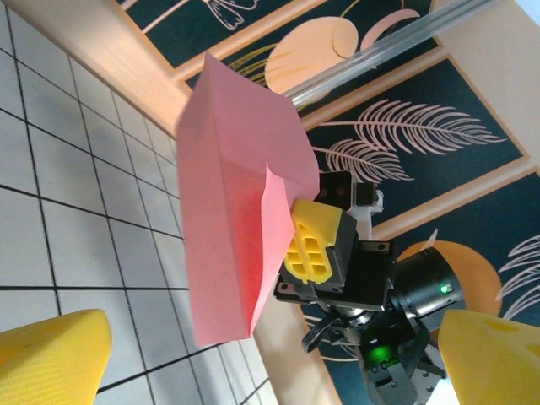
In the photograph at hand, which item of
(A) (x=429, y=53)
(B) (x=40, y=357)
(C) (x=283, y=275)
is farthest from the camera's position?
(A) (x=429, y=53)

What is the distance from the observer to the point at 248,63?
2.531 feet

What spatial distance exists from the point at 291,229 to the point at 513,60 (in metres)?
0.831

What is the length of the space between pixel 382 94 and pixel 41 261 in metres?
0.838

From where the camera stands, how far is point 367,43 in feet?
2.888

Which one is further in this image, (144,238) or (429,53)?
(429,53)

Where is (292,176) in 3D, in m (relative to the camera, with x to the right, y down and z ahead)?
(0.017, -0.020, 0.240)

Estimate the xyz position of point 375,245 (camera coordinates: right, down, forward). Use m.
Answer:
(0.091, 0.035, 0.285)

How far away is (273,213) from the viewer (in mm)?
211

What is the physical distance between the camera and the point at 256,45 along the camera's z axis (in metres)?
0.736

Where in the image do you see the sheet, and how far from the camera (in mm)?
[232, 219], 205 mm

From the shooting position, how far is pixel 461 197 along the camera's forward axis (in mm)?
760

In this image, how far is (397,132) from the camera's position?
840mm

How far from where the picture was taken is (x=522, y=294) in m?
0.687

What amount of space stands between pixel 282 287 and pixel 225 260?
105mm

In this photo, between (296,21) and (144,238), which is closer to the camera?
(144,238)

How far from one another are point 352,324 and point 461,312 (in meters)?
0.231

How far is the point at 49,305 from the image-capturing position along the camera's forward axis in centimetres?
29.9
